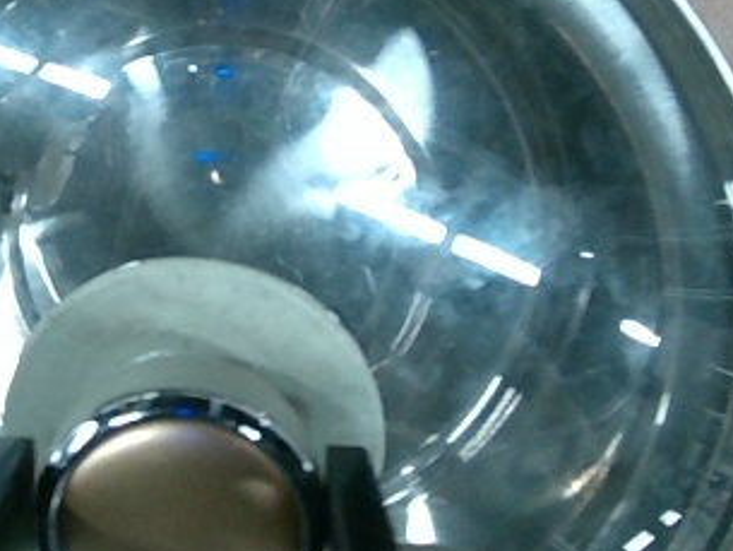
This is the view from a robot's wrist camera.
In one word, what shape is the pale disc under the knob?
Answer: Round
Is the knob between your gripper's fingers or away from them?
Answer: The knob is between my gripper's two dark fingers.
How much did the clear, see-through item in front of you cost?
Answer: I can't tell what it cost from the photo.
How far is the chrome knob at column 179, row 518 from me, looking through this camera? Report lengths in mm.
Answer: 144
